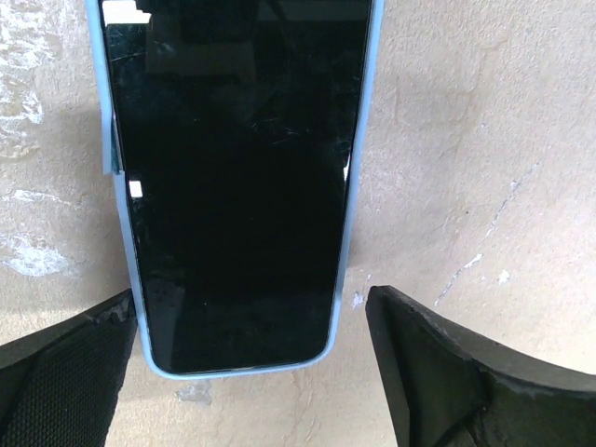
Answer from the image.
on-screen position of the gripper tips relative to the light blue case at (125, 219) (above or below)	below
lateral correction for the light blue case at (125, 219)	left
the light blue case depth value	0.123 m
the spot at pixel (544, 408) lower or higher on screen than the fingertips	lower
